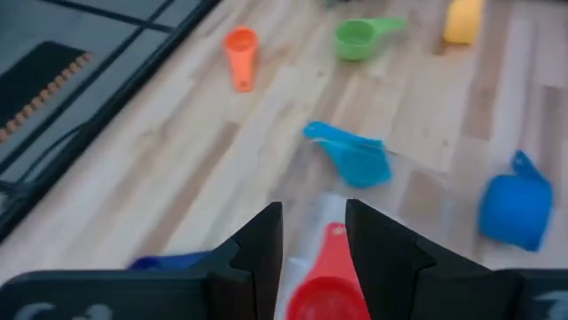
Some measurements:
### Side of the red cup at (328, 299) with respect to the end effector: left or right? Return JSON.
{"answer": "right"}

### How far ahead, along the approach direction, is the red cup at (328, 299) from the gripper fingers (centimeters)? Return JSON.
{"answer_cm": 15.0}

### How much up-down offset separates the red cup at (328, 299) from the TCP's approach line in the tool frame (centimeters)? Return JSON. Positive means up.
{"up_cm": -19.3}

